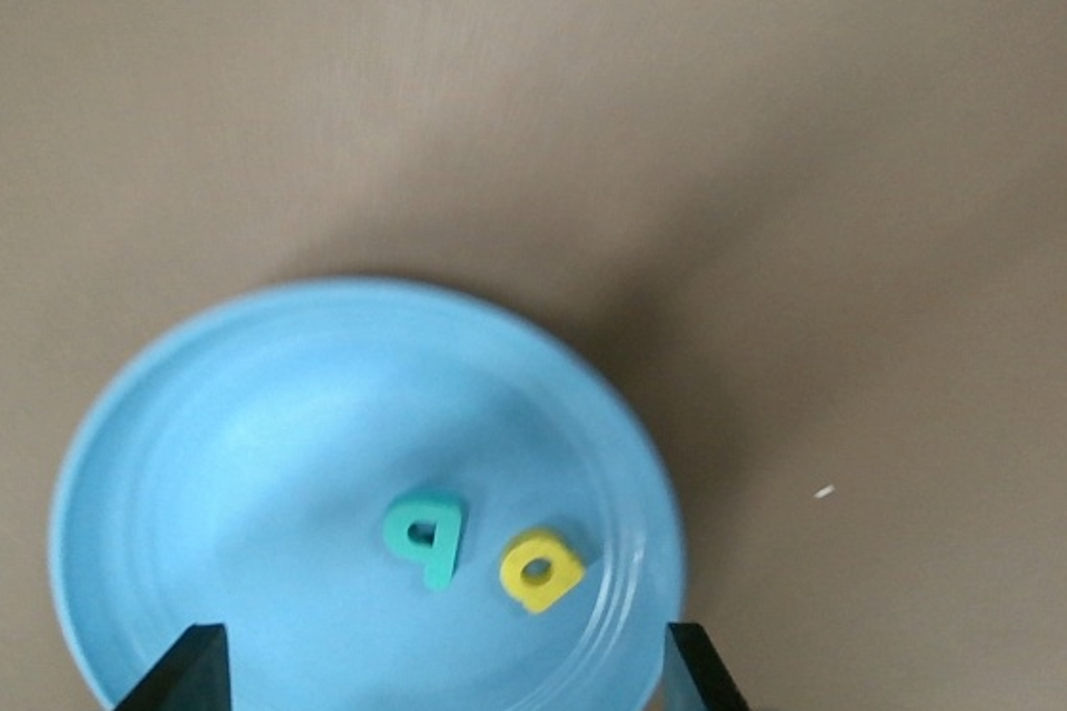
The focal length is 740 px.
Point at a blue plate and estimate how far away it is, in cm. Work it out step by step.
Pixel: (168, 469)
Edge pixels: (48, 545), (683, 545)
Span in pixels = 683 − 48 = 635 px
True span ≈ 19.4 cm
Depth = focal length × true span / span in pixels = 740 × 19.4 / 635 = 22.6 cm
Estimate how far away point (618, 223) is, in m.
0.227
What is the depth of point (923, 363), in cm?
24.0
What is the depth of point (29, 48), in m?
0.212
